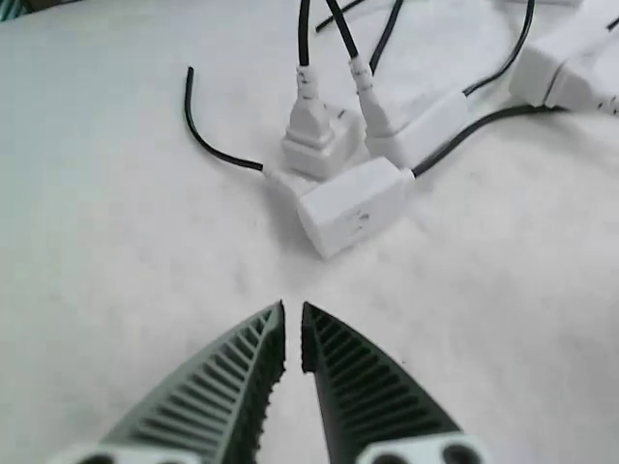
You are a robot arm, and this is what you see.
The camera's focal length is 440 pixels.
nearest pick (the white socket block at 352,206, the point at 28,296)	the white socket block at 352,206
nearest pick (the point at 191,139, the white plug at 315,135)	the white plug at 315,135
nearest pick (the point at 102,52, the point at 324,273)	the point at 324,273
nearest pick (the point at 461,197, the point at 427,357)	the point at 427,357
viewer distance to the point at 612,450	150 mm
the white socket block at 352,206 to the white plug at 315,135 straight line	50 mm
